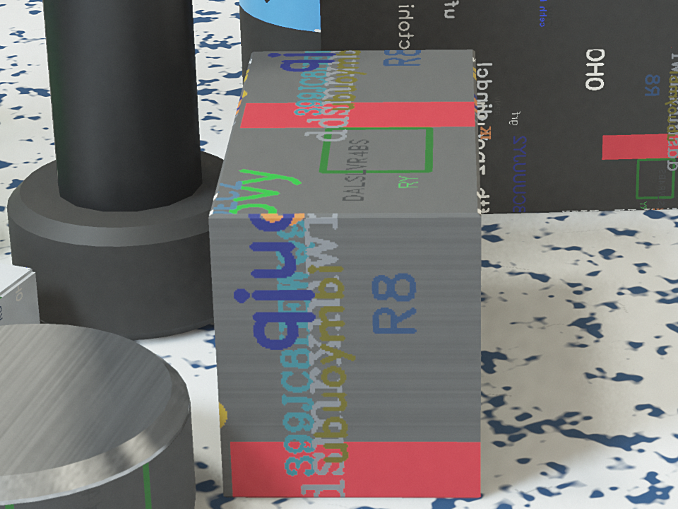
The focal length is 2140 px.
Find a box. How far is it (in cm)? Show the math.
Pixel: (350, 277)
Opposite edges: (211, 273), (480, 273)
Apparent size = 480 - 211 = 269 px
True size ~ 6.3 cm
Distance = focal length * true size / apparent size = 2140 * 6.3 / 269 = 50.1 cm
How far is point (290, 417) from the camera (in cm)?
51.8
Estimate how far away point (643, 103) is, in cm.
67.1
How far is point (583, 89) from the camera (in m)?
0.67
